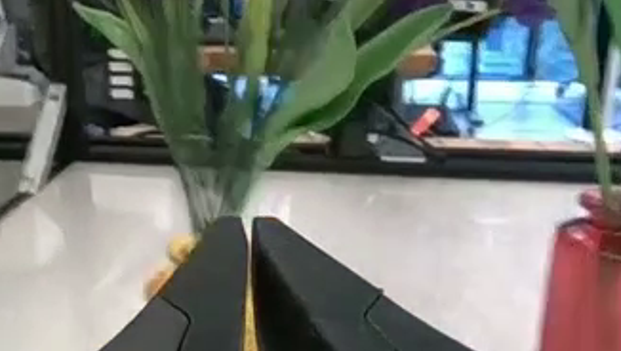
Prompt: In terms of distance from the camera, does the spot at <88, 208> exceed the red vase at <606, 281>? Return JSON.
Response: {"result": true}

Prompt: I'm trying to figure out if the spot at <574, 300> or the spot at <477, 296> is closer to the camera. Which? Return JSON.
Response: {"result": "spot at <574, 300>"}

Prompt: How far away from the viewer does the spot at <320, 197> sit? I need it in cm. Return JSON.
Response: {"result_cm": 68.5}

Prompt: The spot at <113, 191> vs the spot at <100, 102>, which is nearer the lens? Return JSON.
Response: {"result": "spot at <113, 191>"}

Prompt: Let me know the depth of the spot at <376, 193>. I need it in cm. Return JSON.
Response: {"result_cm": 69.7}

